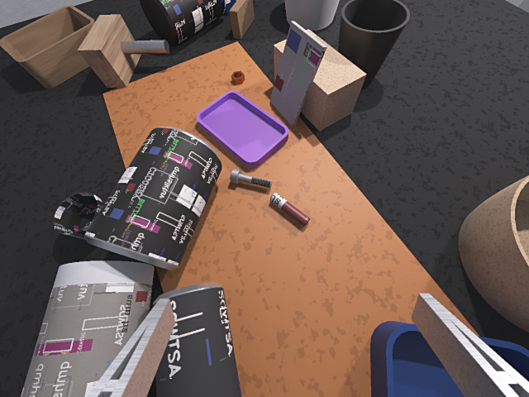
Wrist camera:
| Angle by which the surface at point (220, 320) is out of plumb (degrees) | 25 |
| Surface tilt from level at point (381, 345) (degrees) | 90 |
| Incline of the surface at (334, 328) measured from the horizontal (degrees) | 0 |
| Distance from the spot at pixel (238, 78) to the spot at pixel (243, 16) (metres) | 0.123 |
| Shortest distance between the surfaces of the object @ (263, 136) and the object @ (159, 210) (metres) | 0.028 |
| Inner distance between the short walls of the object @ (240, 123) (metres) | 0.099 |
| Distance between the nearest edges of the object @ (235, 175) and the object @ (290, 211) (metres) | 0.008 |
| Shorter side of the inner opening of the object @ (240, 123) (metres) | 0.059 |
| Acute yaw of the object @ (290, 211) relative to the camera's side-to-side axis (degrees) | 41 |
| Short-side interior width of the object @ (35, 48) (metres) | 0.078 |
